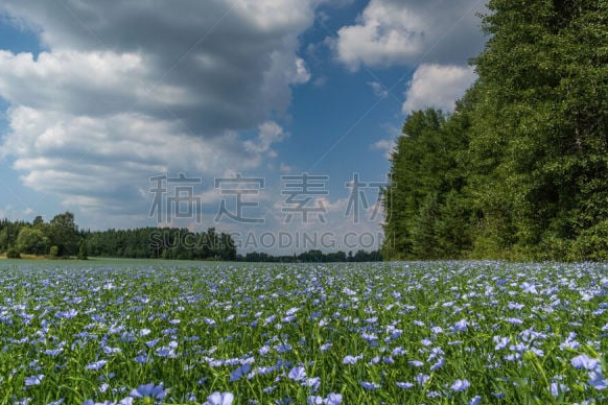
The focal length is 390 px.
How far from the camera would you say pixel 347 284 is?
844cm

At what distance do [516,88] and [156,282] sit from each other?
19014mm

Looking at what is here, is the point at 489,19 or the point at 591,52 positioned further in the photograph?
the point at 489,19

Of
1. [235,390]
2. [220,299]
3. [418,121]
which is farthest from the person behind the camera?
[418,121]

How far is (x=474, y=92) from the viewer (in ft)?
118

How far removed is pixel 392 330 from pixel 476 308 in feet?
6.33

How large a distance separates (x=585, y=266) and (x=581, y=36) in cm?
1080

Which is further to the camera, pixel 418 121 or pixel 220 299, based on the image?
pixel 418 121

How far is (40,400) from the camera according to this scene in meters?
2.39

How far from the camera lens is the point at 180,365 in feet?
10.8

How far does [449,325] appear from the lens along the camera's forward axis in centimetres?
446

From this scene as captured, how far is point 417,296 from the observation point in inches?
267

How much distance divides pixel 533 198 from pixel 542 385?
19.5 m

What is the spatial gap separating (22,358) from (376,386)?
3015 mm

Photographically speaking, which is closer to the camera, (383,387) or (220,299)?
(383,387)

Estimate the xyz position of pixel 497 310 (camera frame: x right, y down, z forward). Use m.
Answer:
(2.47, 1.40, 5.18)

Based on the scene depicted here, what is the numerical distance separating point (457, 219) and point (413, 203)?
7.66 m

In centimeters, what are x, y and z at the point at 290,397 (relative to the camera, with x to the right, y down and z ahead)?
(-9, 130, 252)

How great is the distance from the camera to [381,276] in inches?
424

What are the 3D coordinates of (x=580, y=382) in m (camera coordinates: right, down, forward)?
(1.58, 1.05, 2.35)

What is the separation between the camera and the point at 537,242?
67.7 feet

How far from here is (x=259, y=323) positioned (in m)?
4.73

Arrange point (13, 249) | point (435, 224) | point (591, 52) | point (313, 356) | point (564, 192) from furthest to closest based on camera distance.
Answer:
point (13, 249) → point (435, 224) → point (564, 192) → point (591, 52) → point (313, 356)
